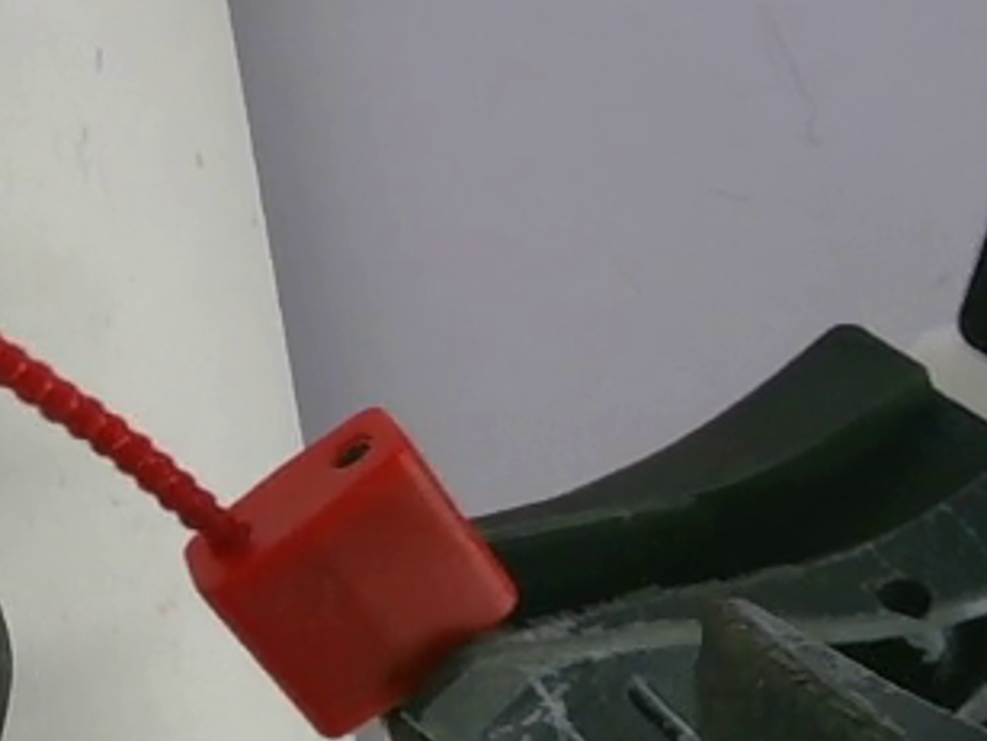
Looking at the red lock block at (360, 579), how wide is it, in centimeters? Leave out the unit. 3.2
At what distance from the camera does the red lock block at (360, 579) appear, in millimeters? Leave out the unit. 159
